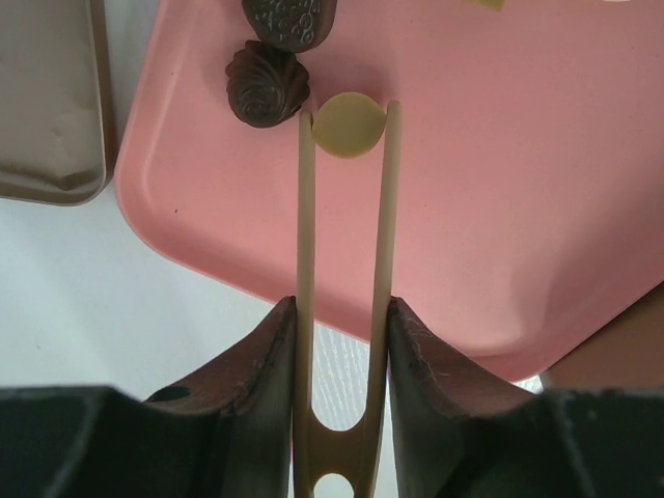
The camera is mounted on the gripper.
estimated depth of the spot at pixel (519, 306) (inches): 8.5
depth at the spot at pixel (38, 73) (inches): 6.5
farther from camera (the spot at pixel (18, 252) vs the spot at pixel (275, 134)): spot at pixel (18, 252)
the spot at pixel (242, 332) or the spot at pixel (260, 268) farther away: spot at pixel (242, 332)
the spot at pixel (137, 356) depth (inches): 10.3
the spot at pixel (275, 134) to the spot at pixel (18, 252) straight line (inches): 5.8
